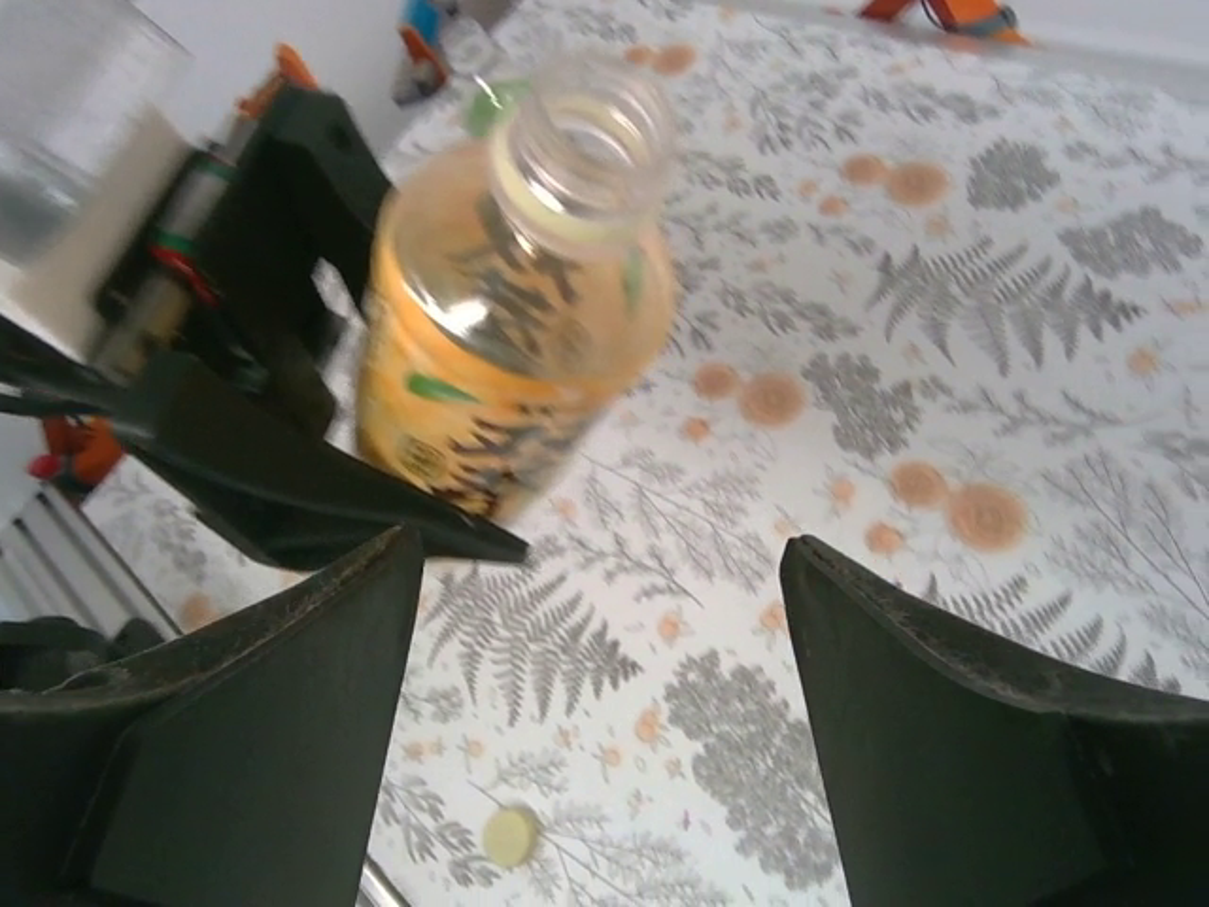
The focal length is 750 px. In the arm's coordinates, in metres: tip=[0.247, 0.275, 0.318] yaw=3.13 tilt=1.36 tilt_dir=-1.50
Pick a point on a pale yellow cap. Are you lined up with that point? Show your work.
Pale yellow cap: pixel (510, 832)
Spot straight below the gripper: (784, 728)
Gap right in the image: about -0.161 m
Gap up in the image: about -0.053 m
Image right, in the arm's axes = (cos(yaw), sin(yaw)) = (cos(3.13), sin(3.13)) = (-1.000, 0.012)
Image up, in the arm's axes = (-sin(yaw), cos(yaw)) = (-0.012, -1.000)
Move = gap right * image right + gap up * image up = -0.161 * (-1.000, 0.012) + (-0.053) * (-0.012, -1.000) = (0.162, 0.051) m
Goal = tip + move = (0.247, 0.275) + (0.162, 0.051) = (0.409, 0.326) m
Distance to move = sqrt(0.162^2 + 0.051^2) = 0.170 m
Lined up (within 0.02 m)? 0.170 >= 0.02, so no
